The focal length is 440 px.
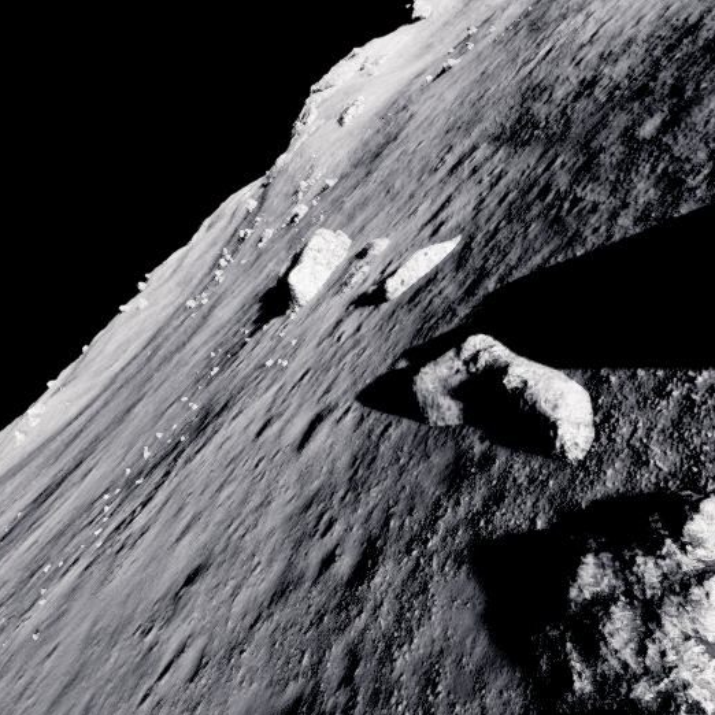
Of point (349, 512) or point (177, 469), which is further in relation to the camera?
point (177, 469)

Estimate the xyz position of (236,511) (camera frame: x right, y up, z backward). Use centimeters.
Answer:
(-331, -413, -1210)

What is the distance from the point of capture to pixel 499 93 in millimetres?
28029

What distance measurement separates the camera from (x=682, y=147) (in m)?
9.21

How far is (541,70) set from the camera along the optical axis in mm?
24819

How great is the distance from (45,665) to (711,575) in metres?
16.9

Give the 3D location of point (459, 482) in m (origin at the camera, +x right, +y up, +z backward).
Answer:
(1.59, -1.95, -7.14)

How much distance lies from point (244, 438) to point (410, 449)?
27.7 feet

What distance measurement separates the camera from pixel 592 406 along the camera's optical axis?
20.6 ft

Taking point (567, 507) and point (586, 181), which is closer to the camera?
point (567, 507)

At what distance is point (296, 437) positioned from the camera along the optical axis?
42.1 ft

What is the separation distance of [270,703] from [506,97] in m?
30.4

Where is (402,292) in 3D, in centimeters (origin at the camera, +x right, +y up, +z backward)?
(152, 230, -1515)

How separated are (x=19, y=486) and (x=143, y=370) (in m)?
17.9

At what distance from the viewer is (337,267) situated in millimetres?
24689

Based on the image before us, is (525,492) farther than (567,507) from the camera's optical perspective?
Yes

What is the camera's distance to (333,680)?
6.32 m

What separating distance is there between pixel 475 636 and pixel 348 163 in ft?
219

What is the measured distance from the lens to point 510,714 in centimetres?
454

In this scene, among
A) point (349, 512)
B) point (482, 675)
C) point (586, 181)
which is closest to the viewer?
point (482, 675)

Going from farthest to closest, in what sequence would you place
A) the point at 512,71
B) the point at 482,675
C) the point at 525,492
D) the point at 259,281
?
the point at 259,281 → the point at 512,71 → the point at 525,492 → the point at 482,675

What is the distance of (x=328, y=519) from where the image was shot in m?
9.07

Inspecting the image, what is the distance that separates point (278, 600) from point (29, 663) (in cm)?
1166
